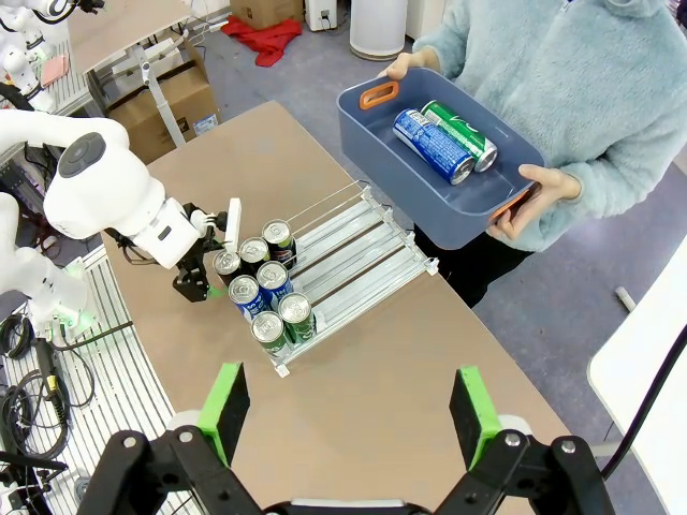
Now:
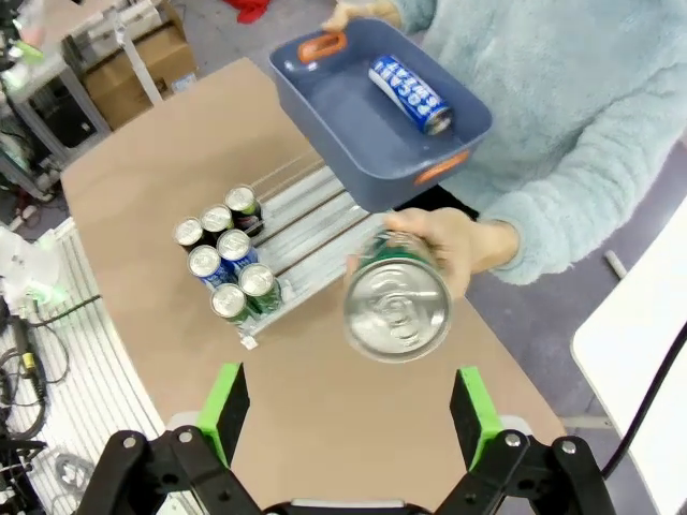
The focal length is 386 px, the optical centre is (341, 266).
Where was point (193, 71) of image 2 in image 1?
[214, 112]
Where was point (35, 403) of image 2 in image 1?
[57, 426]
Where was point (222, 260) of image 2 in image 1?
[261, 289]
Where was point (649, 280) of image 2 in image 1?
[659, 307]
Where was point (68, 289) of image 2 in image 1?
[95, 315]
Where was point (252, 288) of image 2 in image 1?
[290, 315]
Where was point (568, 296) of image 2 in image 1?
[580, 332]
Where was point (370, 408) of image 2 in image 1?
[399, 432]
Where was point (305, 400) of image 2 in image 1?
[336, 426]
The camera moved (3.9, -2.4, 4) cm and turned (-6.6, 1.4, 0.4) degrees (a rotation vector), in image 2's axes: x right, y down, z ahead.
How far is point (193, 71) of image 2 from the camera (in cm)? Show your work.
Match in image 1: (214, 112)
Lens distortion: too large to triangulate
Estimated depth ≈ 186.0 cm
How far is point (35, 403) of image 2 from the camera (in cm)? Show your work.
Match in image 1: (57, 426)
Lens distortion: too large to triangulate
Estimated depth ≈ 72.5 cm
